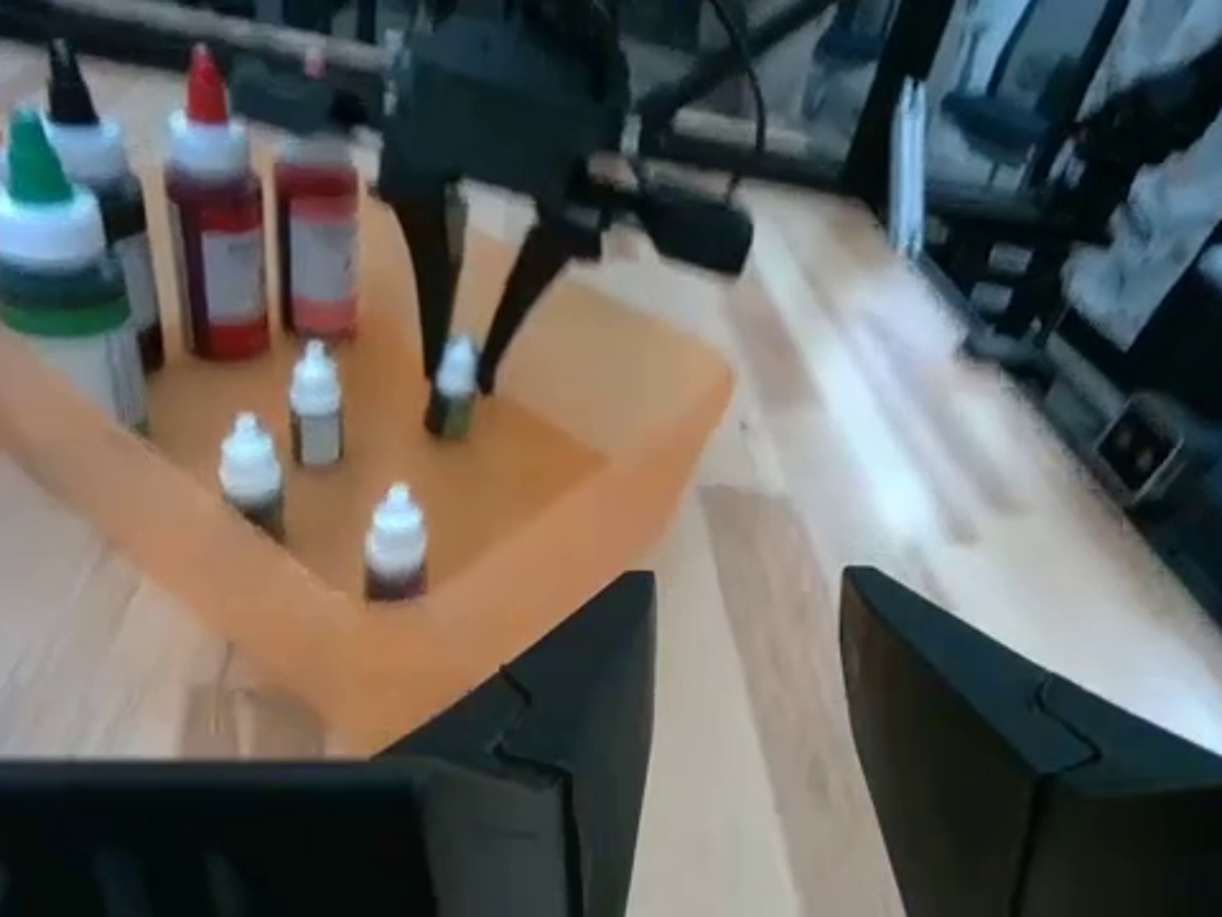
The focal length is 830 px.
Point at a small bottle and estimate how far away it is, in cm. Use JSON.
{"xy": [314, 383], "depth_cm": 30.7}
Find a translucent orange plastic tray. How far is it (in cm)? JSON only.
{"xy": [632, 406], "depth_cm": 36.6}
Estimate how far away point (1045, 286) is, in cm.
87.8
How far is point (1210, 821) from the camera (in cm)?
4.1
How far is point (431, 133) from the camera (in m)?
0.254
